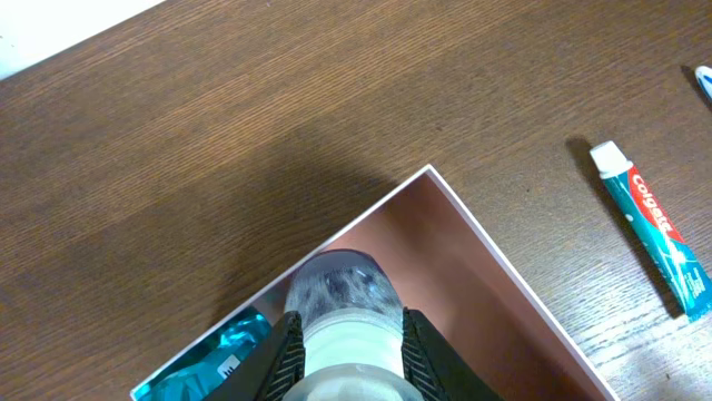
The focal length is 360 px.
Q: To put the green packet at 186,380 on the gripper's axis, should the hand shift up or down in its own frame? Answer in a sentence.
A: To aim directly at the green packet at 186,380, the end effector must shift, in its own frame, down.
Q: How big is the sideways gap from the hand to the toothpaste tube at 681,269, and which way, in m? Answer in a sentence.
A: The lateral move that lines the hand up with the toothpaste tube at 681,269 is 0.235 m to the right.
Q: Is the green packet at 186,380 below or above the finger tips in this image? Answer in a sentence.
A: In the image, the green packet at 186,380 is below the finger tips.
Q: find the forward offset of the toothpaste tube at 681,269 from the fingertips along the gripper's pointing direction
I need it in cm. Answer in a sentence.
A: Ignoring sideways offset, the toothpaste tube at 681,269 is ahead of the fingertips along the gripper's pointing direction by 14.1 cm.
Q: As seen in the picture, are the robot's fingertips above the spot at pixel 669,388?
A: Yes.
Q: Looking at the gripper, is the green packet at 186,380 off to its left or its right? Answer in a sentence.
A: Relative to the end effector, the green packet at 186,380 falls on the left.
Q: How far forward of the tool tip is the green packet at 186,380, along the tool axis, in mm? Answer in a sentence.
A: Ignoring sideways offset, the green packet at 186,380 is ahead of the fingertips along the gripper's pointing direction by 50 mm.
